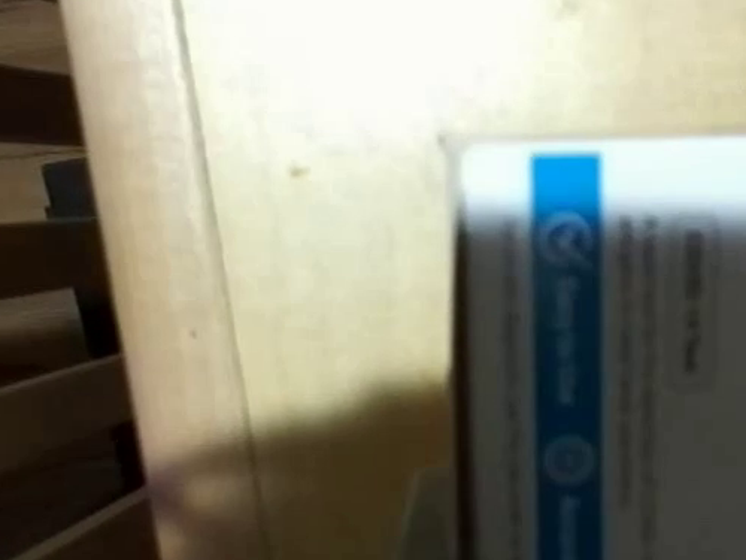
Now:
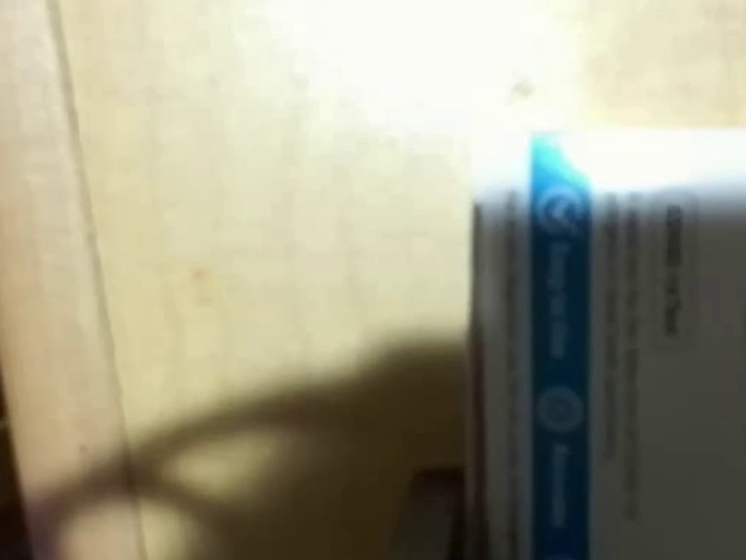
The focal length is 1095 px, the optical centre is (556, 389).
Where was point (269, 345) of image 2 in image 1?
[355, 234]
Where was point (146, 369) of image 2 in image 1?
[247, 260]
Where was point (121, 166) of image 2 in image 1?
[224, 82]
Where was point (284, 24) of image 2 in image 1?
out of view
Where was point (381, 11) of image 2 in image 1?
out of view
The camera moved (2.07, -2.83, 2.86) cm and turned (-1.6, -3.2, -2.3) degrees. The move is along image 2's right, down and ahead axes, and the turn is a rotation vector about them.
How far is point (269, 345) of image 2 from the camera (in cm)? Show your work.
In image 1: (355, 234)
Lens distortion: small
Corrected for the turn = (355, 234) rotated by (1.6, 3.2, 2.3) degrees = (424, 197)
Parallax in x = 424 - 269 = 155 px
Pixels from centre = 424 - 556 = -132 px
Depth = (focal length * move right - pixels from centre * move ahead) / parallax = (1095 * 2.07 - (-132) * 2.86) / 155 = (2266.65 - (-377.52)) / 155 = 2644.17 / 155 = 17.1 cm
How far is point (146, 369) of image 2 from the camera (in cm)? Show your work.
In image 1: (247, 260)
Lens distortion: small
Corrected for the turn = (247, 260) rotated by (1.6, 3.2, 2.3) degrees = (317, 220)
Parallax in x = 317 - 146 = 171 px
Pixels from centre = 317 - 556 = -239 px
Depth = (focal length * move right - pixels from centre * move ahead) / parallax = (1095 * 2.07 - (-239) * 2.86) / 171 = (2266.65 - (-683.54)) / 171 = 2950.19 / 171 = 17.3 cm
